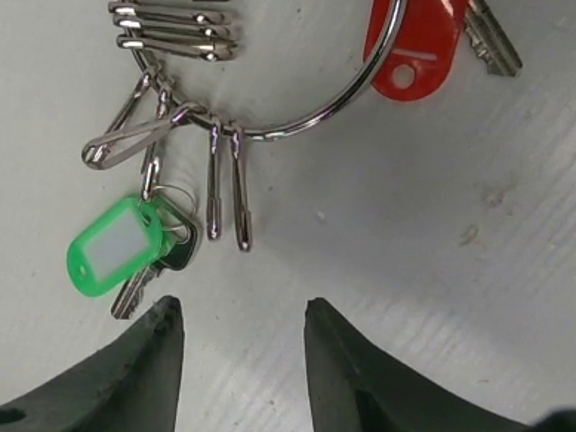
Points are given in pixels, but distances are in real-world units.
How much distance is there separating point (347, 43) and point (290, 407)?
118 mm

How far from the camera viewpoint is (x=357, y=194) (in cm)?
16.6

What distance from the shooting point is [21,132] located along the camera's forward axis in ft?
0.648

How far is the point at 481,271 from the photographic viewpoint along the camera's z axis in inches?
6.34

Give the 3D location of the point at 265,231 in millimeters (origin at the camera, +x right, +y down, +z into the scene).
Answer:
(-7, 5, 178)

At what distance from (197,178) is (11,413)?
11.6cm

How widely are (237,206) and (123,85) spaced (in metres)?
0.053

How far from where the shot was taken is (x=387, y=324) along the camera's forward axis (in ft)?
0.571

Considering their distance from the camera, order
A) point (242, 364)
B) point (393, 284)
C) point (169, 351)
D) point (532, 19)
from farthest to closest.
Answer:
1. point (242, 364)
2. point (393, 284)
3. point (532, 19)
4. point (169, 351)

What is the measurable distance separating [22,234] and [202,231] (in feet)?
0.249

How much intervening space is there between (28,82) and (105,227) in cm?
5.5

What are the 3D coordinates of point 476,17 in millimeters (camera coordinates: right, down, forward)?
(45, -48, 144)

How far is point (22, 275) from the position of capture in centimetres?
21.6

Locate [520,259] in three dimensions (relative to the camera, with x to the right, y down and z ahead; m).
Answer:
(0.062, 0.012, 0.157)

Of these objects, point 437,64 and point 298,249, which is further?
point 298,249

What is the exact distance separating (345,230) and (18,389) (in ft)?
0.533

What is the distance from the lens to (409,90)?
15.2cm

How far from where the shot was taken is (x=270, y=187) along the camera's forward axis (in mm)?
174

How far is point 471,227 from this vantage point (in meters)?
0.159

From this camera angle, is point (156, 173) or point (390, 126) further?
point (156, 173)

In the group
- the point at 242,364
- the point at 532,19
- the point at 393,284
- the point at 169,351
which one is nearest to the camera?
the point at 169,351

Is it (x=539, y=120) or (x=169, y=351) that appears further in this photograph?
(x=539, y=120)

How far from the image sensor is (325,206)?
0.170 m
